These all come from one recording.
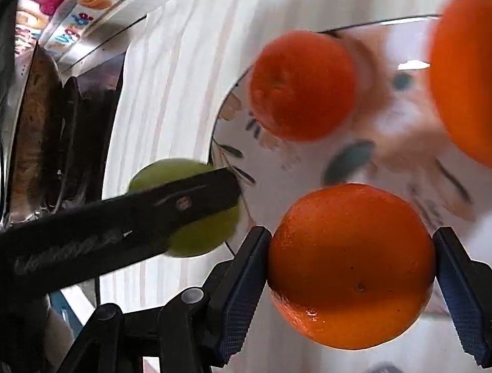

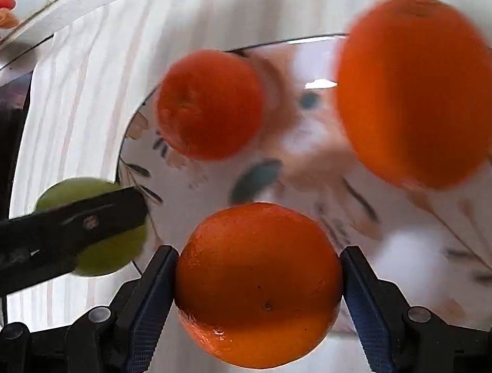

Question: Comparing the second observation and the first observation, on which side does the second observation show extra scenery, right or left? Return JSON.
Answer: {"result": "right"}

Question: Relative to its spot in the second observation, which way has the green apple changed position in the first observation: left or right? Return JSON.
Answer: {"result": "right"}

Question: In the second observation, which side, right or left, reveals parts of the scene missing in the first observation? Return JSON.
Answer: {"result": "right"}

